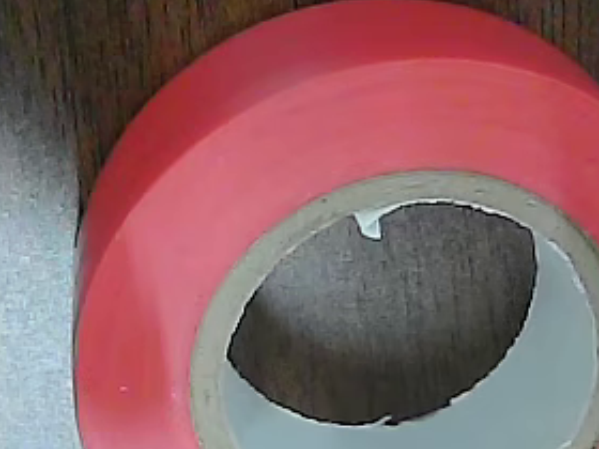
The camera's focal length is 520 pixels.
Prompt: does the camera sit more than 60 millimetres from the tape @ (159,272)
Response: Yes

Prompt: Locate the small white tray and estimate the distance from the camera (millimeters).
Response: Small white tray not found

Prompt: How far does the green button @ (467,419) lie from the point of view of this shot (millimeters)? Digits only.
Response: Not found

